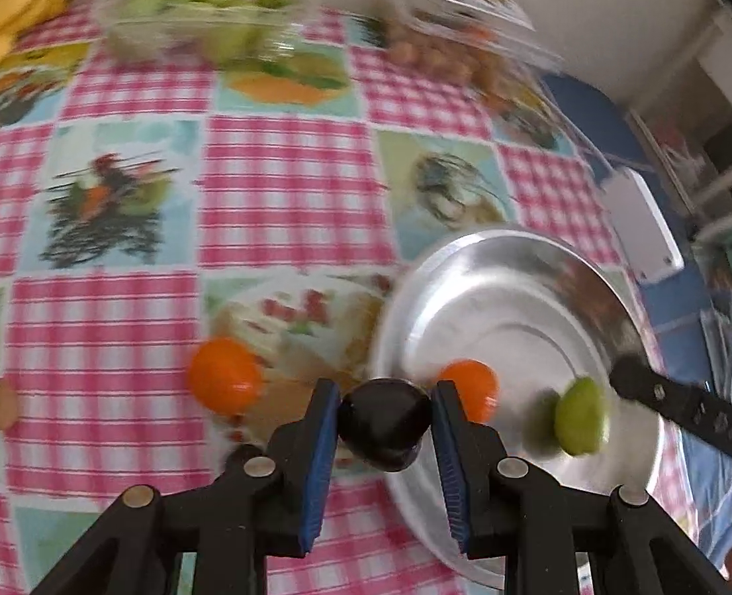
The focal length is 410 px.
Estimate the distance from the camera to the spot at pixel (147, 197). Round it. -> 22 centimetres
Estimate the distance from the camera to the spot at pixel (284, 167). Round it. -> 26 centimetres
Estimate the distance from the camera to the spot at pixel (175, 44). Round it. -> 24 centimetres
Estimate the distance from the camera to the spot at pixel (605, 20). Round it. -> 40 centimetres
